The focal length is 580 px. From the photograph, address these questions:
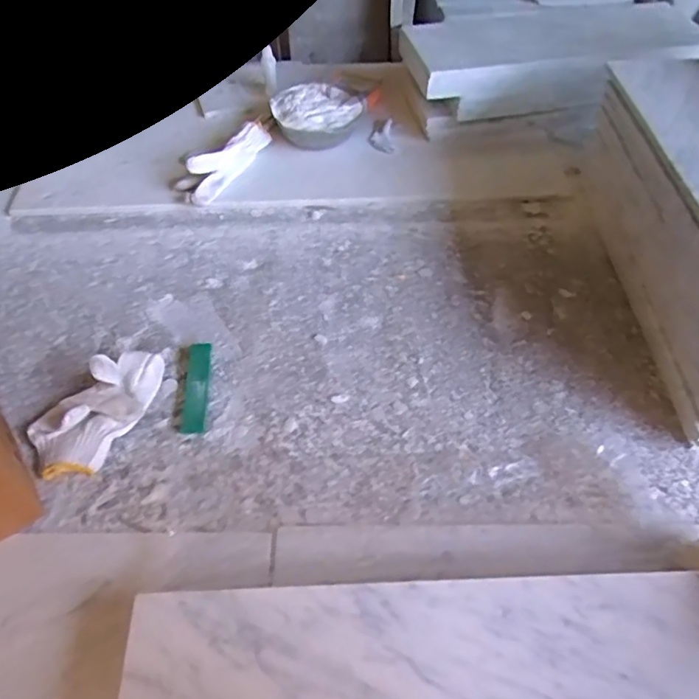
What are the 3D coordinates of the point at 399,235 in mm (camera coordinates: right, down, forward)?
(69, -158, 811)

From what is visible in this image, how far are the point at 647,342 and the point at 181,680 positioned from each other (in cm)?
59.6

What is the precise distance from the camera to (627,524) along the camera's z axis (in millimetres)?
552

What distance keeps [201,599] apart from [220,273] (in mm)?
431

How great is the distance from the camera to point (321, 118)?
0.893 m

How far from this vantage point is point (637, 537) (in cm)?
53.7

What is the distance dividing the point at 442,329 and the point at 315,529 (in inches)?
11.41

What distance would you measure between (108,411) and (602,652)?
493 mm

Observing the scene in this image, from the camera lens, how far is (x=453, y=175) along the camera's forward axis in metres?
0.897

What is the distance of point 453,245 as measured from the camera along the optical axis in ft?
2.644

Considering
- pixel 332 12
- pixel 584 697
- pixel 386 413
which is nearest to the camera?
pixel 584 697

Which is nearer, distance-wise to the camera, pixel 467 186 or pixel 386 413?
pixel 386 413

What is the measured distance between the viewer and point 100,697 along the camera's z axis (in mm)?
452

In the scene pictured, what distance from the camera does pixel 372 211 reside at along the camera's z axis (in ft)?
2.771

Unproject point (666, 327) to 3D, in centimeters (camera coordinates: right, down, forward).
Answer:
(35.3, -2.5, 65.2)

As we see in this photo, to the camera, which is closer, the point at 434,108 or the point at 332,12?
the point at 434,108

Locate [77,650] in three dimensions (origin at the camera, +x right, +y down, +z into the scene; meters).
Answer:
(-0.223, 0.246, 0.477)

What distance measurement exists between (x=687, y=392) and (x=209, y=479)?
49.8cm

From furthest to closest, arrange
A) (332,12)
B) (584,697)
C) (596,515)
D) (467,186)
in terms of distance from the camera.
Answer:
(332,12), (467,186), (596,515), (584,697)

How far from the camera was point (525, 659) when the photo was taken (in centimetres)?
43.7

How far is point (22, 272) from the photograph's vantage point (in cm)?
76.2

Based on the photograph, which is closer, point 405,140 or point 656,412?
point 656,412

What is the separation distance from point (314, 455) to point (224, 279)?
0.281 metres
